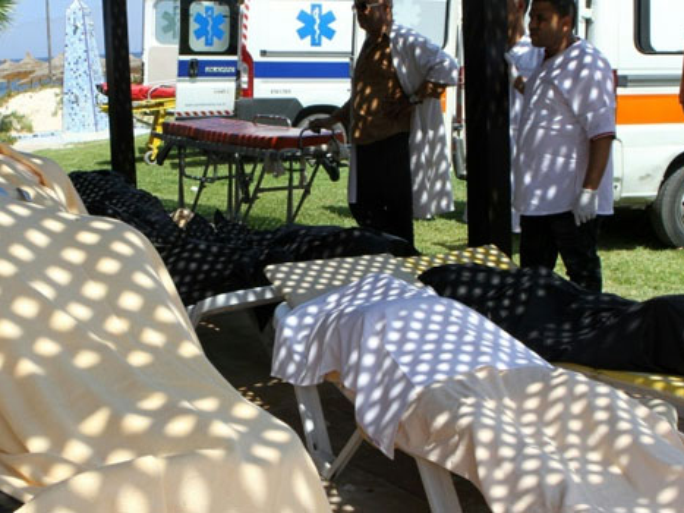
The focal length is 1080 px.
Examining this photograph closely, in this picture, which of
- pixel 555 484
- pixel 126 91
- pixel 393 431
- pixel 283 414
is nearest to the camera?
pixel 555 484

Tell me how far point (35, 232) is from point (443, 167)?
145 inches

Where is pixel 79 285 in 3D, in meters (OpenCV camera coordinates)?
(-0.59, 0.06, 2.43)

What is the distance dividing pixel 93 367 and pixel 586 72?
10.9ft

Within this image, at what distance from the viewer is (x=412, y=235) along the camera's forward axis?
610cm

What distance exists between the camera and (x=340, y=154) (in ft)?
28.2

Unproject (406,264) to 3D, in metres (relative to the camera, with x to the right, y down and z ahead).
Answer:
(0.27, 0.03, 4.54)

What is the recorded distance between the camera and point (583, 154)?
506cm

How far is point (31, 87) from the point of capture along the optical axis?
142 ft

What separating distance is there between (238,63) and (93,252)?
12753 mm

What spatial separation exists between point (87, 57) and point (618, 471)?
2416cm

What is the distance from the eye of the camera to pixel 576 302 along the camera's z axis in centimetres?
380

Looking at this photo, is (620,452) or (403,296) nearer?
(620,452)

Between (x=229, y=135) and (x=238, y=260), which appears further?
(x=229, y=135)

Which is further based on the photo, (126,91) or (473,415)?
(126,91)

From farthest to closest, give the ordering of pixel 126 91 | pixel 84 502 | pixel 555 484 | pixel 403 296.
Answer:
pixel 126 91 > pixel 403 296 > pixel 555 484 > pixel 84 502

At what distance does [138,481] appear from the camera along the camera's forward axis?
183cm

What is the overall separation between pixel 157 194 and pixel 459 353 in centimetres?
976

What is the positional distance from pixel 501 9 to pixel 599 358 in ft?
6.46

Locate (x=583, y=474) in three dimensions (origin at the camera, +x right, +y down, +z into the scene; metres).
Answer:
(0.58, 0.52, 2.62)

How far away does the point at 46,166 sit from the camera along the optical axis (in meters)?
3.49

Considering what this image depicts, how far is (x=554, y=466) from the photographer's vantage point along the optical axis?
2556 millimetres

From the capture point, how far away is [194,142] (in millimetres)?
8770
